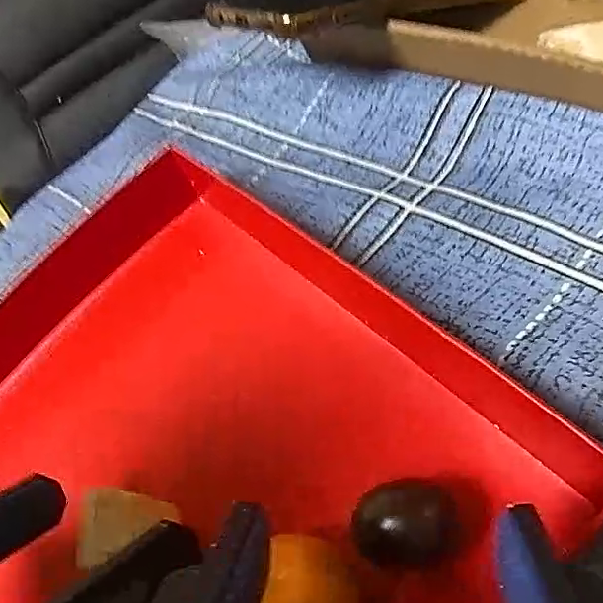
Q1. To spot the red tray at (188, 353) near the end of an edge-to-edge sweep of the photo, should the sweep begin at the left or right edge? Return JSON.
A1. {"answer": "right"}

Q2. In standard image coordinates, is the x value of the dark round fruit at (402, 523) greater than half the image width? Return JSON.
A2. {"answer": "yes"}

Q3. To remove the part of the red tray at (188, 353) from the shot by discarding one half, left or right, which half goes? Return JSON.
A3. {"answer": "left"}

